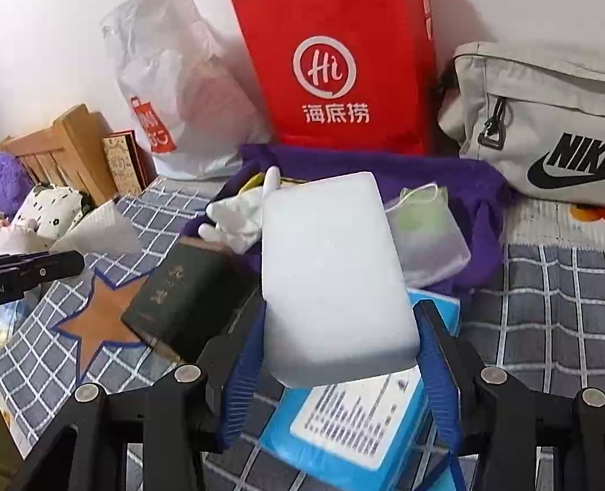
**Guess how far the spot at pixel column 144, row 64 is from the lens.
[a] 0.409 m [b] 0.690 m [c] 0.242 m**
[a] 0.409 m

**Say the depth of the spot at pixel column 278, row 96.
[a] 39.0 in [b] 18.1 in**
[b] 18.1 in

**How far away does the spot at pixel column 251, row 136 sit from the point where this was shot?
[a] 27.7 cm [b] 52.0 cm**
[b] 52.0 cm

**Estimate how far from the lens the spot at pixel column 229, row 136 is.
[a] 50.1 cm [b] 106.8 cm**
[a] 50.1 cm

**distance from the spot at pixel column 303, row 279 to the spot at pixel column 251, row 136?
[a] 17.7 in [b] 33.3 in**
[a] 17.7 in

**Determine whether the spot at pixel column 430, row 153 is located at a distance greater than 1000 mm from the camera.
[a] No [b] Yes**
[a] No

